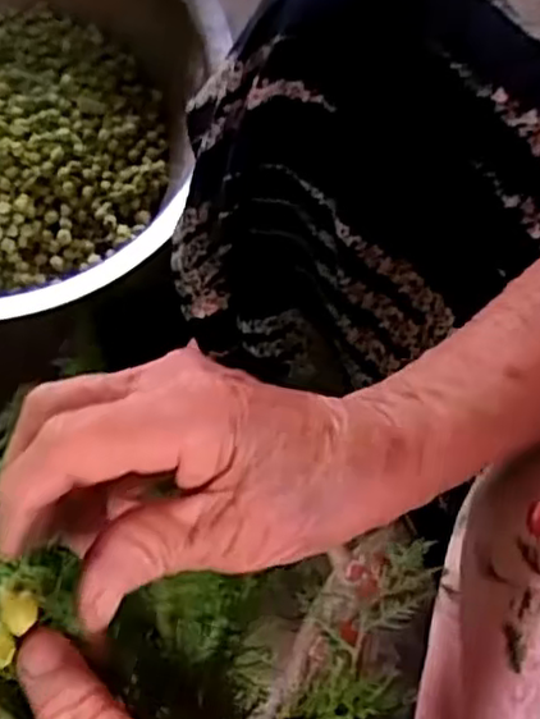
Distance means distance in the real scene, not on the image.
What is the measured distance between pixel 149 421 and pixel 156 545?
0.038 meters

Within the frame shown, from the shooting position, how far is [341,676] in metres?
0.408

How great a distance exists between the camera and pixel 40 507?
0.763 feet

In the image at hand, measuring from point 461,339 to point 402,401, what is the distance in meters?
0.041

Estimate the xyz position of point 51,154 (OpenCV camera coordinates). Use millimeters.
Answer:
(-208, -194, 770)

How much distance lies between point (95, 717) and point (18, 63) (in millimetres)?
728

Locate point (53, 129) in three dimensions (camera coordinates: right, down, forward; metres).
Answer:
(-0.209, -0.218, 0.776)

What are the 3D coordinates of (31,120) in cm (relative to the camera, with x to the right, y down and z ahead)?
(-22.9, -22.7, 77.3)

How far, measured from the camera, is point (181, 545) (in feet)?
0.808

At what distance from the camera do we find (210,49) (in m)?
0.748

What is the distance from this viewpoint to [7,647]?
0.772 ft

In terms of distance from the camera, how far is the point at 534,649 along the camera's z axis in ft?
0.932

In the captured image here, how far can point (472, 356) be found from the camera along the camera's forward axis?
30.7 centimetres

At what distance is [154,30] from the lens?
0.818 metres

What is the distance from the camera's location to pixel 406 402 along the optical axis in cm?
29.0

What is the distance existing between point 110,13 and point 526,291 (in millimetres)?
659
